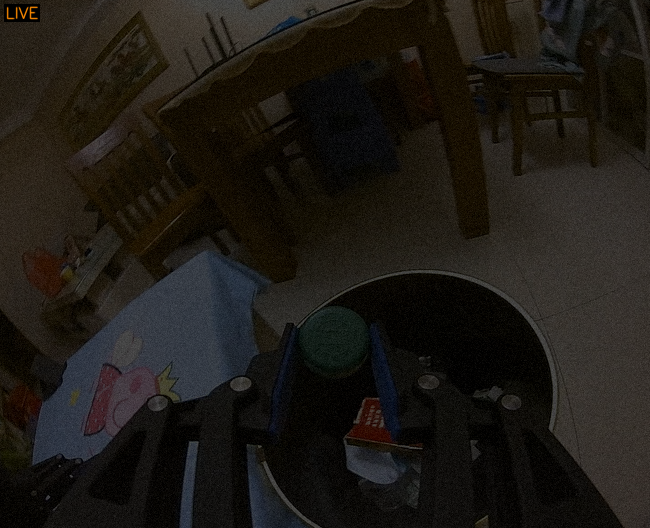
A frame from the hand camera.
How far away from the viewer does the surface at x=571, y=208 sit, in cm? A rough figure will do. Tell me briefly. That's 71 centimeters.
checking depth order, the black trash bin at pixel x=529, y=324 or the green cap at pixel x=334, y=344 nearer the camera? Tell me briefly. That's the green cap.
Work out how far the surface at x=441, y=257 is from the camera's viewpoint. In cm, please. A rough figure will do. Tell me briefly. The camera is 85 centimeters from the surface at x=441, y=257.
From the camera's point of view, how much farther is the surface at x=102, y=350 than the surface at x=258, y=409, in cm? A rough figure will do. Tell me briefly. Roughly 29 centimeters.
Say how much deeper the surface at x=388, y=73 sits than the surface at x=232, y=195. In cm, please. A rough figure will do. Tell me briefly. Just about 64 centimeters.
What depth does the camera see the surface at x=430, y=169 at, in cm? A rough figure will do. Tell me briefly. Close to 127 centimeters.
